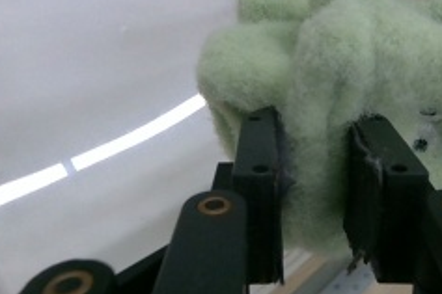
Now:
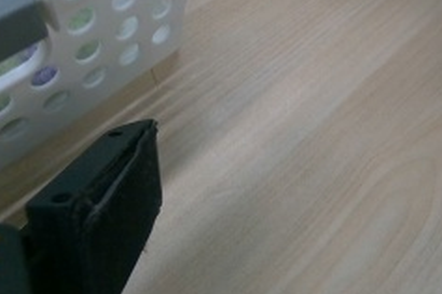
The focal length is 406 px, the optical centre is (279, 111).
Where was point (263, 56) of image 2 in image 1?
hidden
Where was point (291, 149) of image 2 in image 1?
hidden
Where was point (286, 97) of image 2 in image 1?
hidden
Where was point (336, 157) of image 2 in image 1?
out of view
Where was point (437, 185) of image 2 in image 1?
out of view
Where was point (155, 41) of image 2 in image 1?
hidden
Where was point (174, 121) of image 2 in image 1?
hidden
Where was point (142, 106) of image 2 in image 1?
hidden
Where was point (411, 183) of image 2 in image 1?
out of view
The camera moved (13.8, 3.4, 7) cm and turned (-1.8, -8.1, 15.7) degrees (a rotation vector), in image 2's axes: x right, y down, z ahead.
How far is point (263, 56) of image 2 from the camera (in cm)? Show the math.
Match in image 1: hidden, so can't triangulate
Depth ≈ 19.0 cm
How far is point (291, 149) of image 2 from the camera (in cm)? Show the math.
Match in image 1: hidden, so can't triangulate
Depth ≈ 17.0 cm
